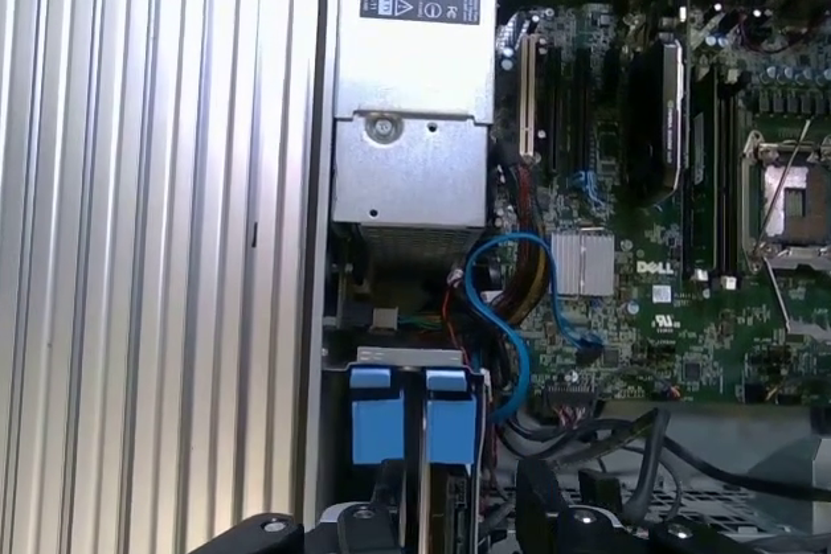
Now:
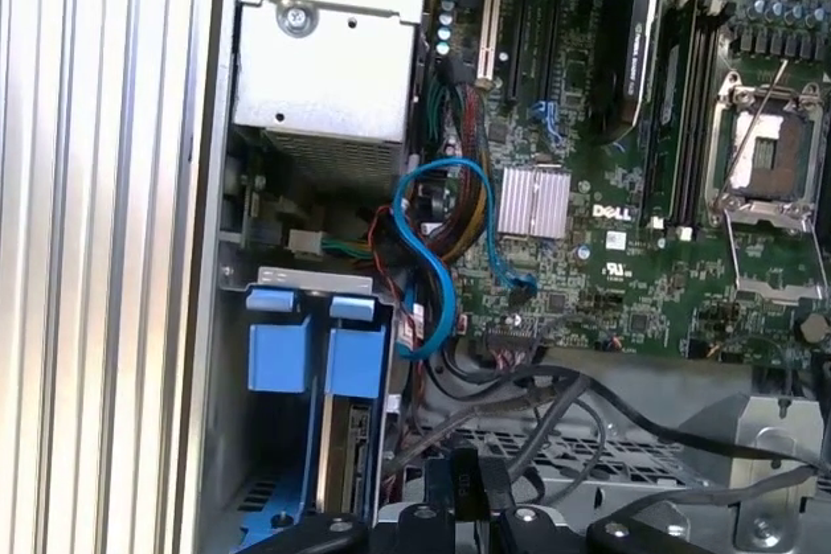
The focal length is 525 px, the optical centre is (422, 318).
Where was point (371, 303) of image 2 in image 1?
[462, 374]
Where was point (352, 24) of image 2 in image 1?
[432, 128]
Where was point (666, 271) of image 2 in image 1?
[713, 320]
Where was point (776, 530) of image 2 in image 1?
out of view
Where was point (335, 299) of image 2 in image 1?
[429, 373]
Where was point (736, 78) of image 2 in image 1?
[758, 136]
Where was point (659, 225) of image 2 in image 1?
[703, 277]
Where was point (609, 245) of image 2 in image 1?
[655, 298]
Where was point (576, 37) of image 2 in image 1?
[605, 112]
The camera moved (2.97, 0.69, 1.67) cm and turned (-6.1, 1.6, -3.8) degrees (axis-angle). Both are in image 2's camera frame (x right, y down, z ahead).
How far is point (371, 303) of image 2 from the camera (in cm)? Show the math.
In image 1: (462, 374)
Lens distortion: small
Without the rotation = (462, 374) rotated by (6.1, -1.6, 3.8) degrees = (445, 320)
Shift in x = 445 - 371 = 74 px
Pixels from centre = 445 - 422 = 23 px
Depth = (focal length * move right - pixels from centre * move ahead) / shift = (525 * 2.97 - 23 * 1.67) / 74 = (1559.25 - 38.41) / 74 = 1520.84 / 74 = 20.6 cm
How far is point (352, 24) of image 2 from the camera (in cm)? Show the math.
In image 1: (432, 128)
Lens distortion: small
Without the rotation = (432, 128) rotated by (6.1, -1.6, 3.8) degrees = (433, 63)
Shift in x = 433 - 352 = 81 px
Pixels from centre = 433 - 422 = 11 px
Depth = (focal length * move right - pixels from centre * move ahead) / shift = (525 * 2.97 - 11 * 1.67) / 81 = (1559.25 - 18.37) / 81 = 1540.88 / 81 = 19.0 cm
